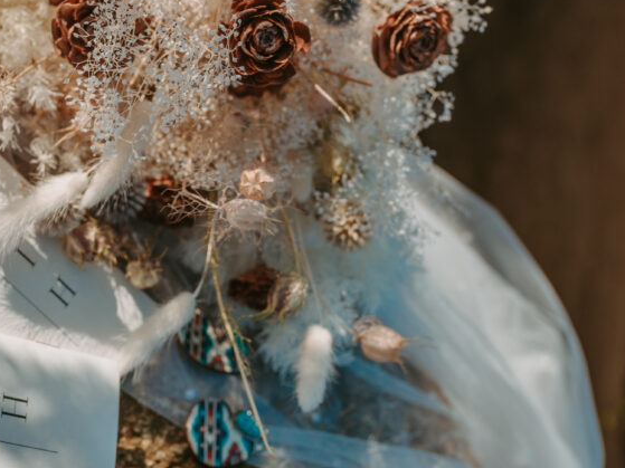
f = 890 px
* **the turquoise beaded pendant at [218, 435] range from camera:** 16.4 inches
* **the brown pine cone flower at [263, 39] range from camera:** 13.8 inches
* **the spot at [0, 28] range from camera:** 15.1 inches
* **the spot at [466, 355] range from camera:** 20.2 inches
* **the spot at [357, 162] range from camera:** 16.0 inches
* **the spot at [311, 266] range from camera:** 16.7 inches
